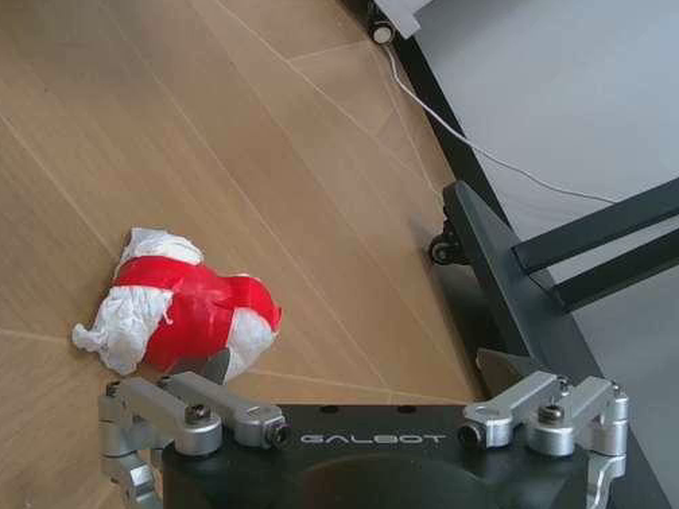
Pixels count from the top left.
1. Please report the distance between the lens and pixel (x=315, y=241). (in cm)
46.3
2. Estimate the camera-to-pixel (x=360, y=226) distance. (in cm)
56.9
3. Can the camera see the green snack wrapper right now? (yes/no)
no
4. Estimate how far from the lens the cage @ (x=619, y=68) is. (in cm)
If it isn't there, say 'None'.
None
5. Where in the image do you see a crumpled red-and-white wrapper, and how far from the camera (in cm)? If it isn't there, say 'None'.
(x=179, y=311), 23.0cm
